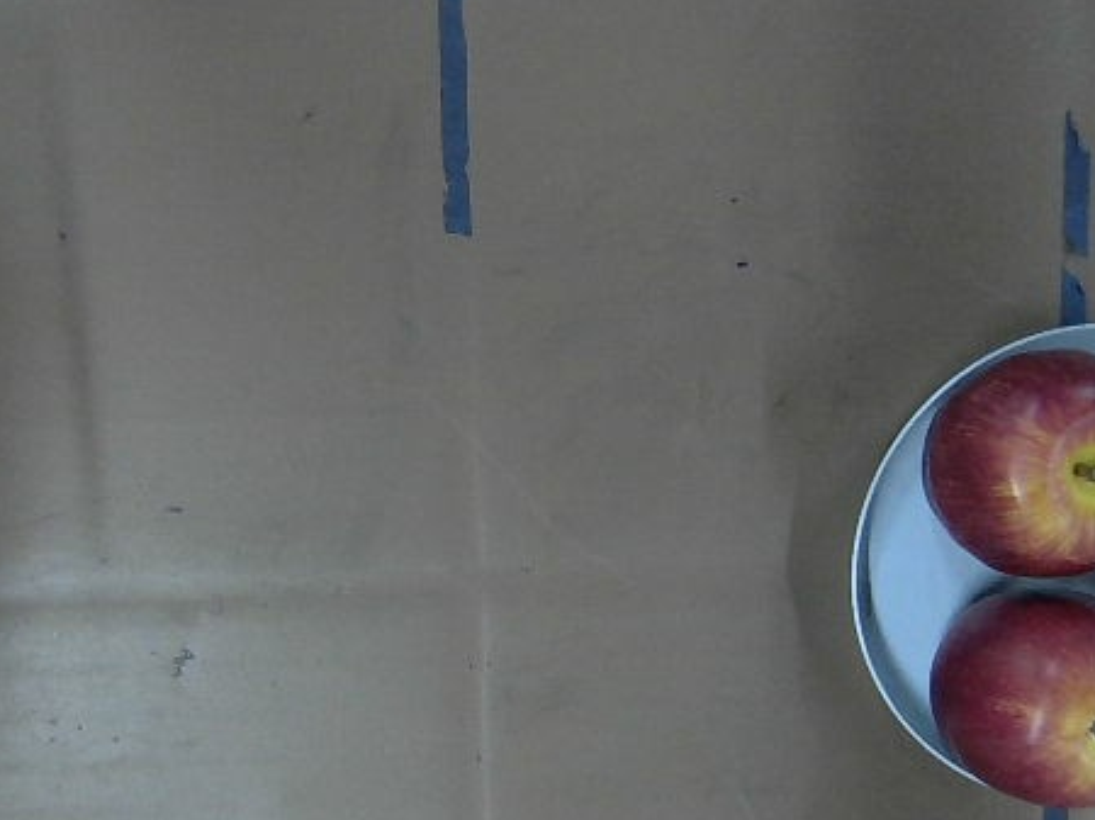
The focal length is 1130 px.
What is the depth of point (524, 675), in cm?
45.1
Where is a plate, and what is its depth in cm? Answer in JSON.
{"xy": [916, 575], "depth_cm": 43.8}
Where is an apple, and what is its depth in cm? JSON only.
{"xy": [1052, 453], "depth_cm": 37.1}
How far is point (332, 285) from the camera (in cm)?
43.2
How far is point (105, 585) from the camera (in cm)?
44.8
